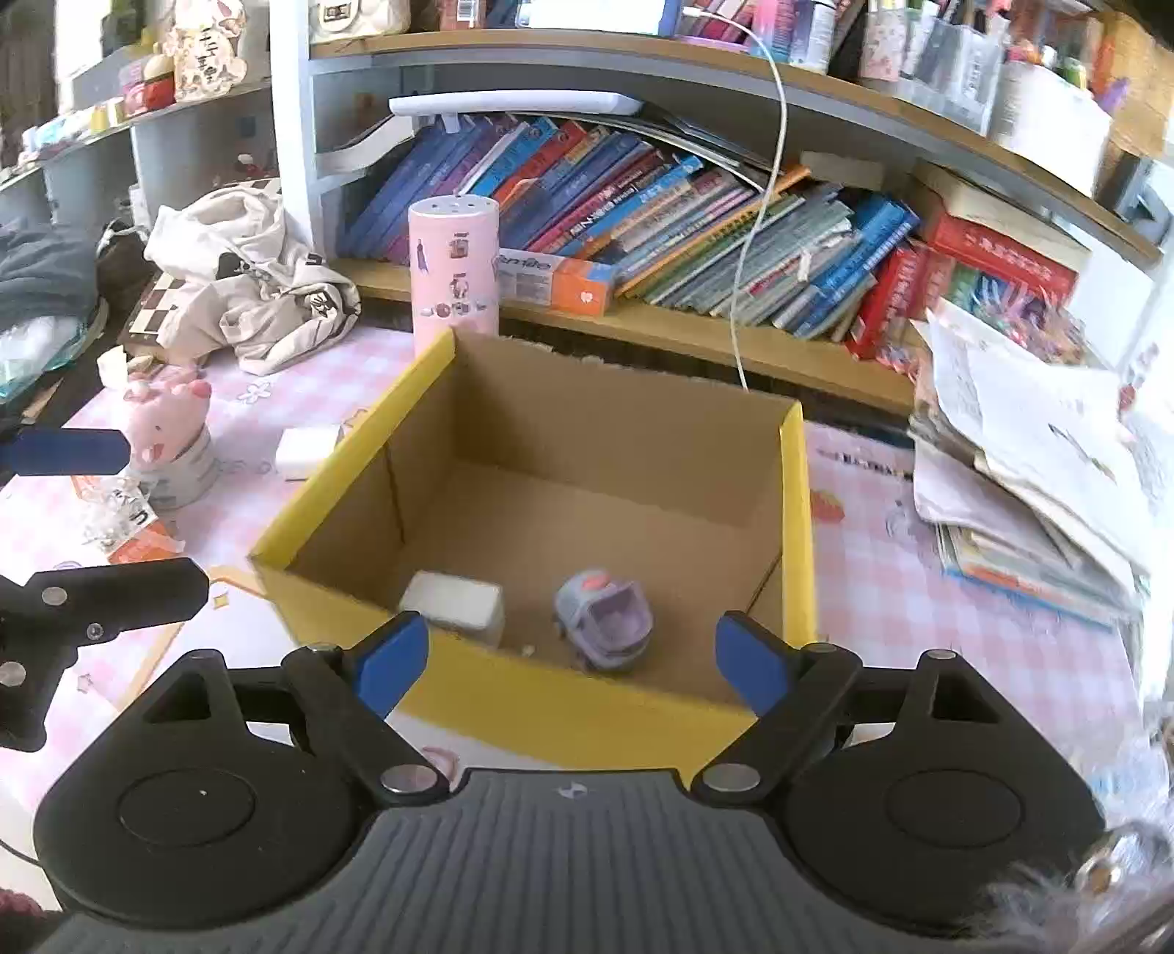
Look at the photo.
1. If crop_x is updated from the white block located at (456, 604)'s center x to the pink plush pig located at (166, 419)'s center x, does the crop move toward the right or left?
left
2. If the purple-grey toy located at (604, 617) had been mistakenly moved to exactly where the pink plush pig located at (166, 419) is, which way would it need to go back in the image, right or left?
right
